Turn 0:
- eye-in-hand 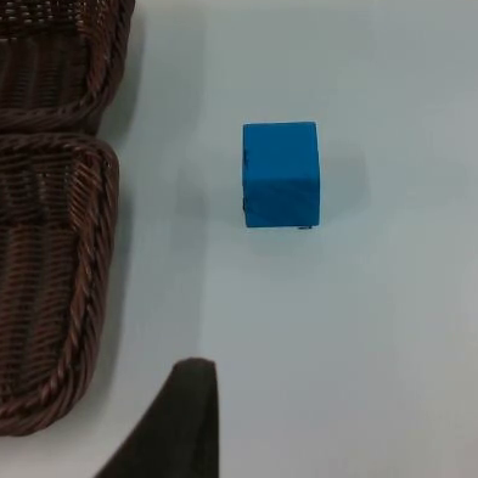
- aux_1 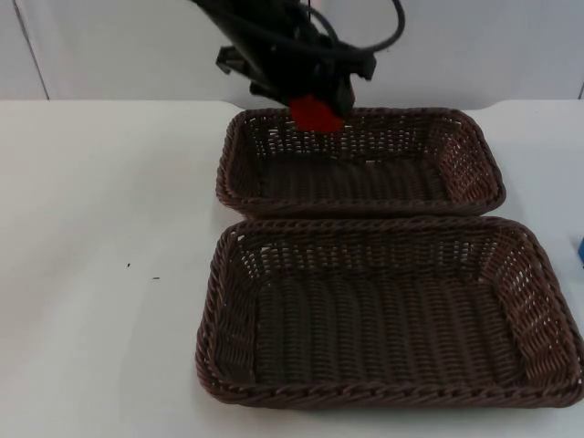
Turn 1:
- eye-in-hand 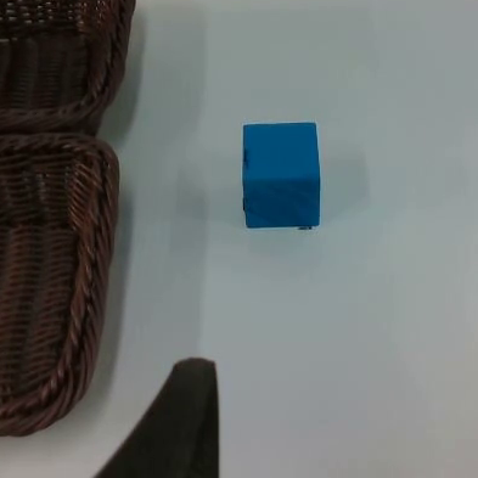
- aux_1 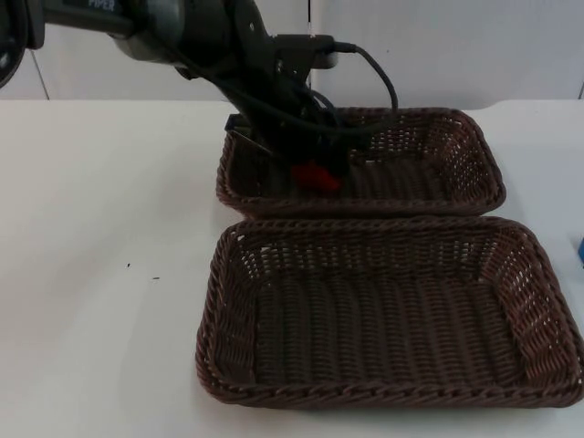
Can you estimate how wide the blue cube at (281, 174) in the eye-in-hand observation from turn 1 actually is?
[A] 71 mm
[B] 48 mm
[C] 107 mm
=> B
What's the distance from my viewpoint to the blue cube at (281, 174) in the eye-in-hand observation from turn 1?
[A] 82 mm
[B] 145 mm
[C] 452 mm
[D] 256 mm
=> C
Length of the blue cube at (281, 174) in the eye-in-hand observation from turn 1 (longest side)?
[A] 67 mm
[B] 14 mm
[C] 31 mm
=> A
